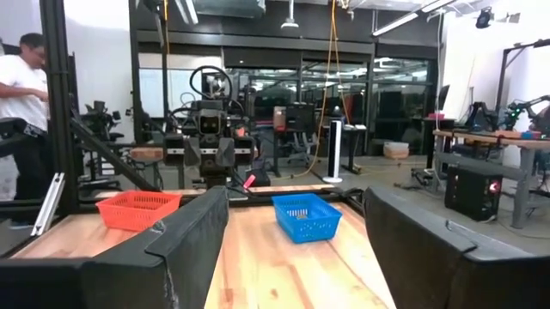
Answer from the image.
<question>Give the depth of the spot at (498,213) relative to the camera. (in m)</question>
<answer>2.89 m</answer>
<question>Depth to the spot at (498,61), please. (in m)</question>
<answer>3.72 m</answer>
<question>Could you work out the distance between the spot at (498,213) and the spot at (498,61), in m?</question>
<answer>2.15 m</answer>
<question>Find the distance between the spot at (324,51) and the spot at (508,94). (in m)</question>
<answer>2.56 m</answer>
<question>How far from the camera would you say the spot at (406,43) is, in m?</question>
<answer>4.73 m</answer>
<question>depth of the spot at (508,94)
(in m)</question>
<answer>3.56 m</answer>
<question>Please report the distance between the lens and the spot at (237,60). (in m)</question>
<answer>4.36 m</answer>
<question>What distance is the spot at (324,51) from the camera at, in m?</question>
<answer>4.51 m</answer>
